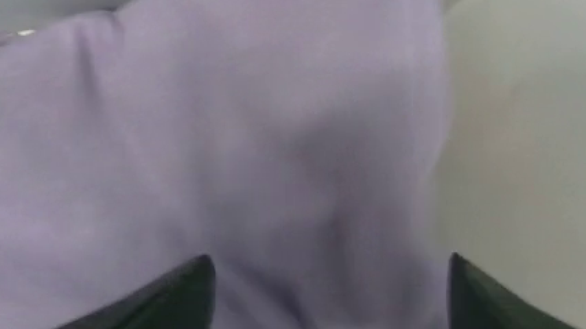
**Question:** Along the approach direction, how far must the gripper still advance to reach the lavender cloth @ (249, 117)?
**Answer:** 76 mm

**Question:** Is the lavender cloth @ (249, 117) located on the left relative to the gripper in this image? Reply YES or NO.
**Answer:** YES

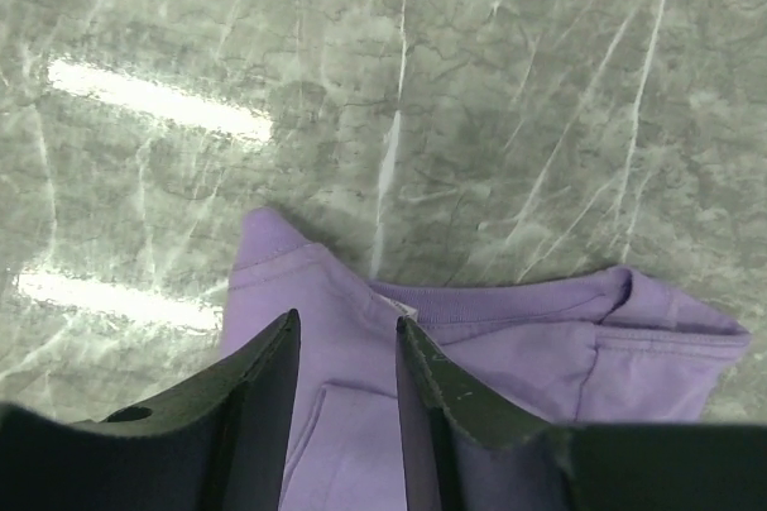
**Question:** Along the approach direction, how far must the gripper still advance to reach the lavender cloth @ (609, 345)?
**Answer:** 27 mm

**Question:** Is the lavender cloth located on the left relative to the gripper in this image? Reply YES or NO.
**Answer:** NO

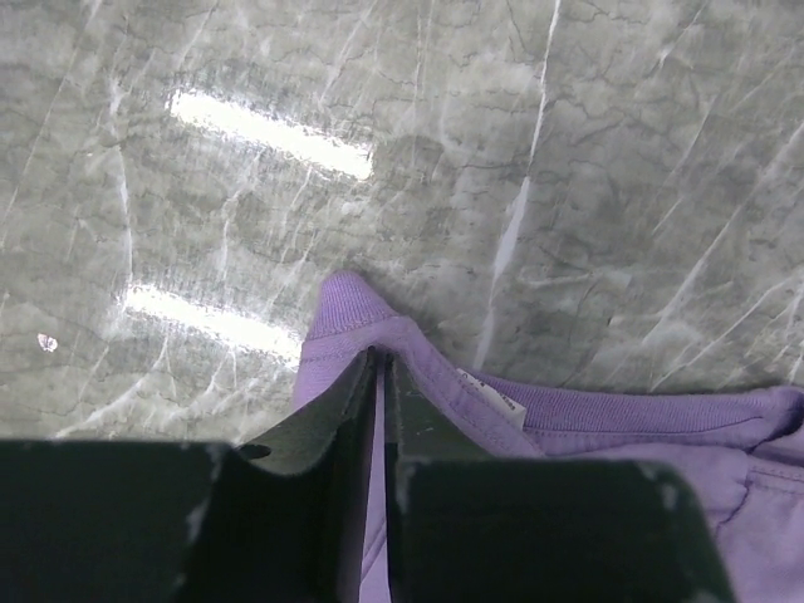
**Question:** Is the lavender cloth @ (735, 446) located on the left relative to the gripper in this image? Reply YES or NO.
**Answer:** NO

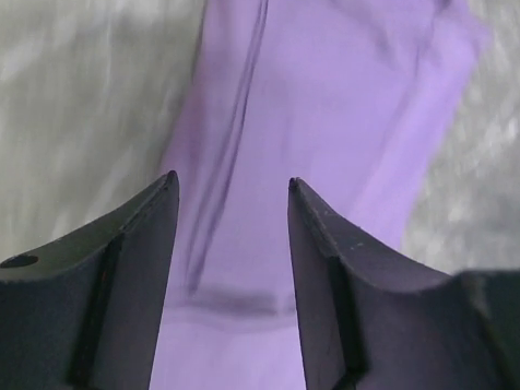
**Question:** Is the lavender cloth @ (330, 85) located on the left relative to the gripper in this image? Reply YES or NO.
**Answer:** NO

